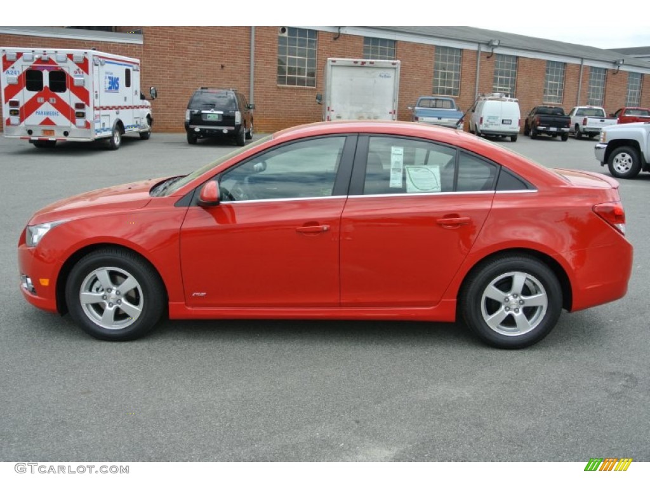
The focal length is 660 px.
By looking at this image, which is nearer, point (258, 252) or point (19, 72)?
point (258, 252)

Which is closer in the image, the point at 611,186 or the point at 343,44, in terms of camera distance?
the point at 611,186

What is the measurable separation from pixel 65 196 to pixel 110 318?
696cm

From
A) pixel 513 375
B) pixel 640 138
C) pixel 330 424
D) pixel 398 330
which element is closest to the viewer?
pixel 330 424

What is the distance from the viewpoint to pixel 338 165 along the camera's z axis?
4730mm

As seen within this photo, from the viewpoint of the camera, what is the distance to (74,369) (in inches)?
171

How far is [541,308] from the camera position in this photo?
4691mm

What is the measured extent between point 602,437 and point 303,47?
27829 mm

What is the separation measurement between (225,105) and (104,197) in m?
17.1

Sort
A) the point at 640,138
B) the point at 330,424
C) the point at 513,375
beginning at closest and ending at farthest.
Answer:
the point at 330,424 → the point at 513,375 → the point at 640,138

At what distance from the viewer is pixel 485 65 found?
35844 millimetres

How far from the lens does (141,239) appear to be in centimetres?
462

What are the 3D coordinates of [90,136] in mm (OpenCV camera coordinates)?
(-6097, -2780, 17156)

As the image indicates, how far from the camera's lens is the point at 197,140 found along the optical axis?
78.5ft

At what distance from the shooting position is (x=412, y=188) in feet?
15.5

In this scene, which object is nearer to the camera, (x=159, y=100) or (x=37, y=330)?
(x=37, y=330)

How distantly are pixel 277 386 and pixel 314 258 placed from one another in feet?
3.09

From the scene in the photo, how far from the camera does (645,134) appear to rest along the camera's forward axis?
1473cm

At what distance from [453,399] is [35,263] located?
309cm

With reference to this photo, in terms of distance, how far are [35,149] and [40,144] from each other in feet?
1.06

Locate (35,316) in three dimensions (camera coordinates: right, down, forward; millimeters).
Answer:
(-2333, 585, 5312)

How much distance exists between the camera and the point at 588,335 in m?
5.13

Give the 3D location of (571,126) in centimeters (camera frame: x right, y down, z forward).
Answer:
(1356, -644, 3628)
